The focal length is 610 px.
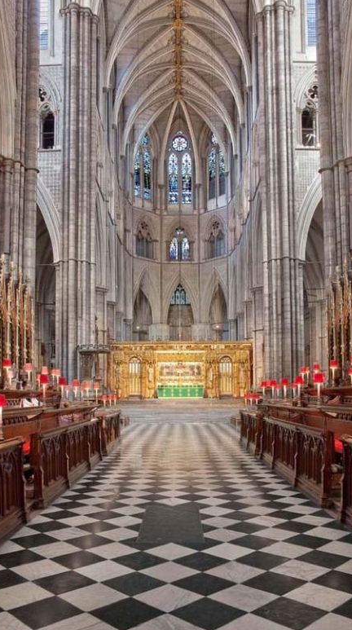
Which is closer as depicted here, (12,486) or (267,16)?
(12,486)

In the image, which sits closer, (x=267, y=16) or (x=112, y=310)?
(x=267, y=16)

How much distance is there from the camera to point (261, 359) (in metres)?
30.3

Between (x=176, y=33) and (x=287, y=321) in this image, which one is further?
(x=176, y=33)

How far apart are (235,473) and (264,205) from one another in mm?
19895

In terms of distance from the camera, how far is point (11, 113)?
1770cm

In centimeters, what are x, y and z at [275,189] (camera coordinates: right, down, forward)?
(432, -548, 2658)

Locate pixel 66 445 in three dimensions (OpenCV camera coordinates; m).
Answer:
(-1.47, 1.75, 8.29)

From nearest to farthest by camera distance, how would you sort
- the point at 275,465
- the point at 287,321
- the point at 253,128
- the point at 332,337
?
the point at 275,465, the point at 332,337, the point at 287,321, the point at 253,128

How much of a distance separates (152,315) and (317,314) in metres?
16.1

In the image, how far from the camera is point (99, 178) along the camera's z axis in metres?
31.6

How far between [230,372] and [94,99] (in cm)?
1536

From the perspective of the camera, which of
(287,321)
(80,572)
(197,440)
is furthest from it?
(287,321)

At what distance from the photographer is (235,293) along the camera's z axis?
44.3 metres

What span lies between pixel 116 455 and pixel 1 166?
955cm

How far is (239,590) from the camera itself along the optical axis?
158 inches

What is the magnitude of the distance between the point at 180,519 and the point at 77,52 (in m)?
25.6

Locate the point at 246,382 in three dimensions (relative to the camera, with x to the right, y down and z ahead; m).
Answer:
(3.73, 3.57, 32.40)

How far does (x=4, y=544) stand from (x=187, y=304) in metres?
45.3

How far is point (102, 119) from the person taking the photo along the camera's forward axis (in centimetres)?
3290

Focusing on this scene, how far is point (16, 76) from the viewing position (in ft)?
59.7

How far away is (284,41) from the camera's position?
26.8m

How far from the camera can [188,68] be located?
4171cm
